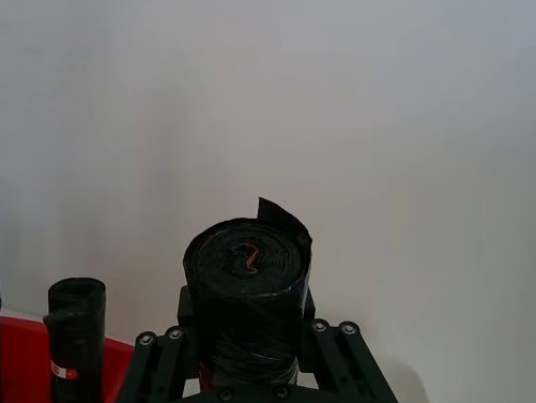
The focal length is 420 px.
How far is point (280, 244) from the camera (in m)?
0.142
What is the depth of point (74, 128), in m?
0.492
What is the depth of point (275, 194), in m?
0.471
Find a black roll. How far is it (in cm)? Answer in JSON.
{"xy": [247, 267], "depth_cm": 13.5}
